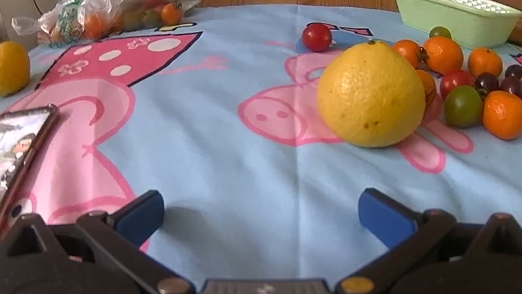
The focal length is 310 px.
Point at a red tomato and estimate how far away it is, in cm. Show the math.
Position in the image: (316, 36)
Edges: (301, 37), (331, 37)
Size in the image = 331 - 301 = 30 px
Real size ≈ 3.0 cm
Distance = focal length × real size / size in the image = 310 × 3.0 / 30 = 31.0 cm
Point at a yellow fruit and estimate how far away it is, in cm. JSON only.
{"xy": [370, 91], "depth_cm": 15.5}
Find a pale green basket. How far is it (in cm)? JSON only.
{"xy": [476, 21], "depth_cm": 28.9}
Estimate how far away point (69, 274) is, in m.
0.055
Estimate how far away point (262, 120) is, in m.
0.209
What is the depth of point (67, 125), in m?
0.211
